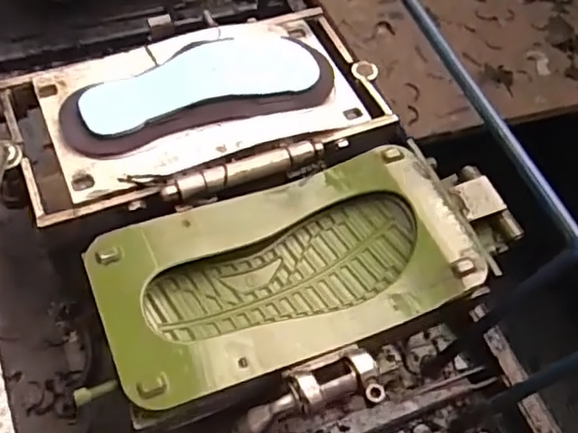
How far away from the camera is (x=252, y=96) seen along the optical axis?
0.651 meters

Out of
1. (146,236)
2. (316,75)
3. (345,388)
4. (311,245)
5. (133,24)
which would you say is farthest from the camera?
(133,24)

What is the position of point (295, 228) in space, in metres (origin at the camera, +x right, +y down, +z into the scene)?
(0.007, 0.012, 0.619)

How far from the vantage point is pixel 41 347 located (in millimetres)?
667

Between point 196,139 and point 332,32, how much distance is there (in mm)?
253

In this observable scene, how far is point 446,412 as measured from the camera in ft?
2.254

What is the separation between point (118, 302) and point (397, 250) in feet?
0.855

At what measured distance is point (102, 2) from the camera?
3.439ft

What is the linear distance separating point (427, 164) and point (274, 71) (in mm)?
184

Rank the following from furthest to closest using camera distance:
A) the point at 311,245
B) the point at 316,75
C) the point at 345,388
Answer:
the point at 316,75, the point at 311,245, the point at 345,388

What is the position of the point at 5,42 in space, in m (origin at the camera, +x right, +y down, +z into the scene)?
(-0.394, -0.242, 0.880)

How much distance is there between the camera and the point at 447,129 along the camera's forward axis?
0.896 m

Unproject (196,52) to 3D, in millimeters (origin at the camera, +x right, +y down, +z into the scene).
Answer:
(-95, -169, 663)

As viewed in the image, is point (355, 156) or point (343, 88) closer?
point (355, 156)

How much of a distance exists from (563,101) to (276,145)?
57.4 centimetres

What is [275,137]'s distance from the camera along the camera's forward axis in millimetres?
647

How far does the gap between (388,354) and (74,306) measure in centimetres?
35.0

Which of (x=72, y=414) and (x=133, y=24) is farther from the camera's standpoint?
(x=133, y=24)

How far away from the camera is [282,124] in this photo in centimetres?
65.6

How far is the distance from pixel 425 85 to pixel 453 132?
0.300 ft

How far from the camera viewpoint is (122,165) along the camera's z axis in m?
0.599

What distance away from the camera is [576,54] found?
106.0cm
